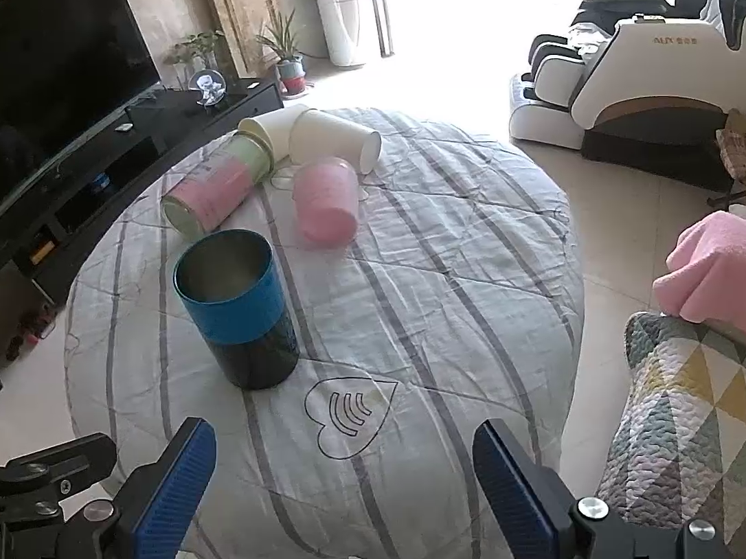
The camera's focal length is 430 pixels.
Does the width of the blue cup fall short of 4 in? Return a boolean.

True

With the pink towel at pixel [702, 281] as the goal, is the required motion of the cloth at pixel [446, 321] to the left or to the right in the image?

Right

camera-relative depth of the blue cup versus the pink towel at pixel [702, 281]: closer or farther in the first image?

Closer

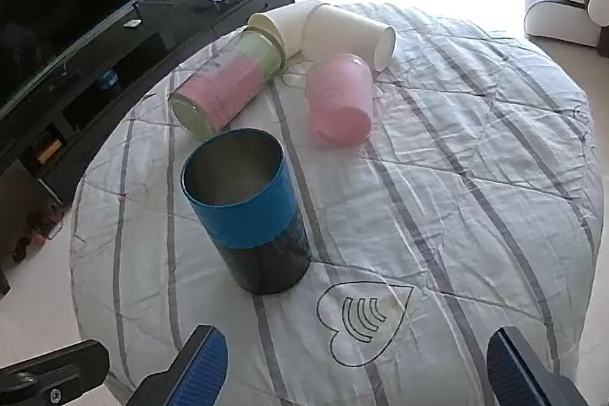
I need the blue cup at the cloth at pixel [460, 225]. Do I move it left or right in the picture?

Right

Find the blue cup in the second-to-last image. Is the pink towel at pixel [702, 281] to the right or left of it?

Right

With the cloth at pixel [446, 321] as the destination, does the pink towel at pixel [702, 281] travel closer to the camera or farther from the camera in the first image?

Closer

